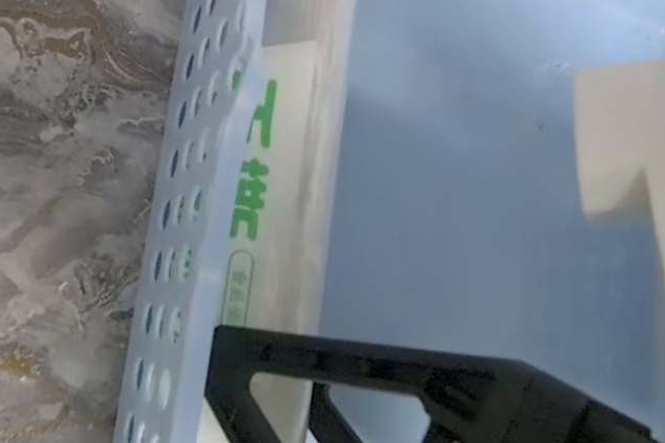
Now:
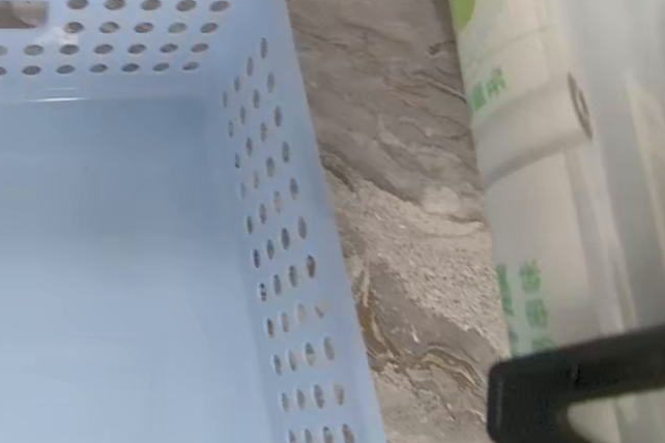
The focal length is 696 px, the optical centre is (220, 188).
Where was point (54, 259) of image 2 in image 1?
[514, 144]
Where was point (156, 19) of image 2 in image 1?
out of view
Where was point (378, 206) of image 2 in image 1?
out of view
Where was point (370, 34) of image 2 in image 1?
out of view
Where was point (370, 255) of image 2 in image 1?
out of view
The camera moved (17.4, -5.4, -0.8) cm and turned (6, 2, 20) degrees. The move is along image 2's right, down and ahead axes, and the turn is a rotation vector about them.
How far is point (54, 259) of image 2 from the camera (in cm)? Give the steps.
Same point in image 1: (514, 144)
Lens distortion: small
Without the rotation = (514, 144) rotated by (-6, -2, -20) degrees = (464, 124)
Shift in x = 464 - 54 = 410 px
Pixels from centre = 464 - 220 = 244 px
Depth = (focal length × move right - pixels from centre × move ahead) / shift = (696 × 17.4 - 244 × (-0.8)) / 410 = (12110.4 - (-195.2)) / 410 = 12305.6 / 410 = 30.0 cm
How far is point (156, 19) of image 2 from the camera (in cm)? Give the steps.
Same point in image 1: out of view, so can't triangulate
Estimated depth ≈ 28.5 cm
